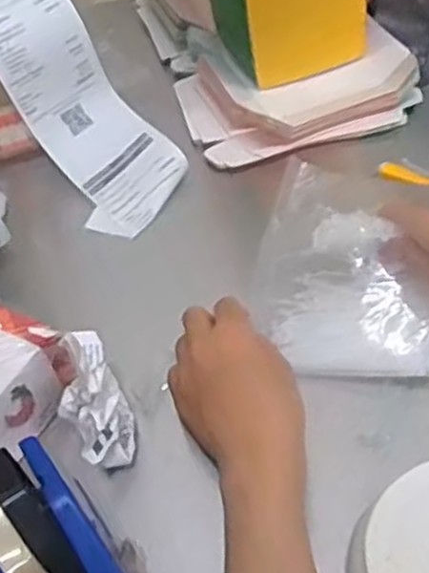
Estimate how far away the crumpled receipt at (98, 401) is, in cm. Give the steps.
Edges: (65, 334), (125, 469)
Physical size ≈ 8.7 cm
Size in the image = sqrt((125 - 65)^2 + (469 - 334)^2) = 148 px
Focal length ≈ 750 px
Distance from the camera = focal length * physical size / size in the image = 750 * 8.7 / 148 = 44.1 cm
